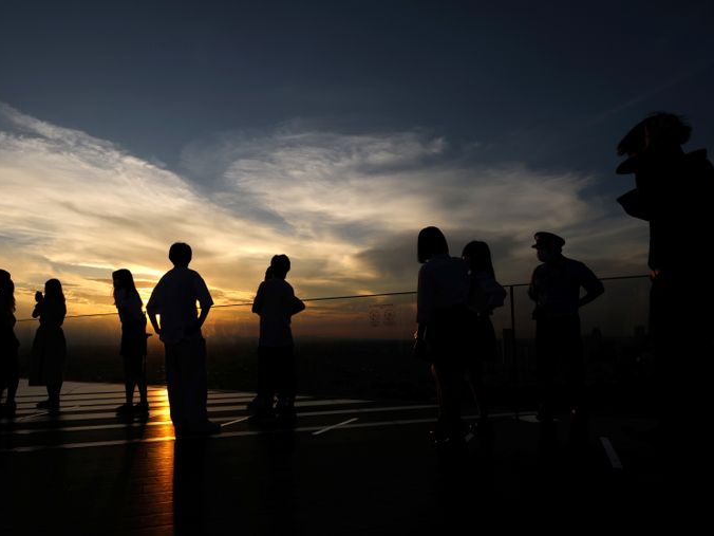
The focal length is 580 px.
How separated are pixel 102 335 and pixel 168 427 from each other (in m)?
10.3

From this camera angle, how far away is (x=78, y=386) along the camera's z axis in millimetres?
13180

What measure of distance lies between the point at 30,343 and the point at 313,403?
11276 millimetres

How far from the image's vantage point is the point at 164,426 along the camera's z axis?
20.4 ft

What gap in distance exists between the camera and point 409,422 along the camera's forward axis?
627 centimetres

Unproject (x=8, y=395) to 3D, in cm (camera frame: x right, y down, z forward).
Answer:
(-439, 161, 724)

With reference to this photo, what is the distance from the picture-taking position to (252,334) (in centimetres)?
1249

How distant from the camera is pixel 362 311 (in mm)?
11064

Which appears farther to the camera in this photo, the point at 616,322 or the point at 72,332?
the point at 72,332

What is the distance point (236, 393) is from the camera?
1082 cm

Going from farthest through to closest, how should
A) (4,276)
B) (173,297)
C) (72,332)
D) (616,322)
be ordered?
(72,332)
(616,322)
(4,276)
(173,297)

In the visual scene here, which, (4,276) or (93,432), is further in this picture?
(4,276)

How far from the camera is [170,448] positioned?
4.78m

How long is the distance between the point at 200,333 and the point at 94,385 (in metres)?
9.38

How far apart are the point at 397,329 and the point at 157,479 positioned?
7.23 m

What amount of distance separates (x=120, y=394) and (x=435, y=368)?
812cm

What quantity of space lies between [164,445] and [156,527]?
2.49 m

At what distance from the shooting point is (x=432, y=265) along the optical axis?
4276 millimetres

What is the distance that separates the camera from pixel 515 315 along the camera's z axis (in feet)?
26.6

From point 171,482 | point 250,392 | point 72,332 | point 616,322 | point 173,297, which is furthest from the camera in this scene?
point 72,332

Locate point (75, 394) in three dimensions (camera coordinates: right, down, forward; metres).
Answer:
(-5.20, 2.34, 10.61)

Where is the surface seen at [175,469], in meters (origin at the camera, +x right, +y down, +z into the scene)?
(-1.23, 1.37, 3.91)

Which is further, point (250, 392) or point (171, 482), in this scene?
point (250, 392)
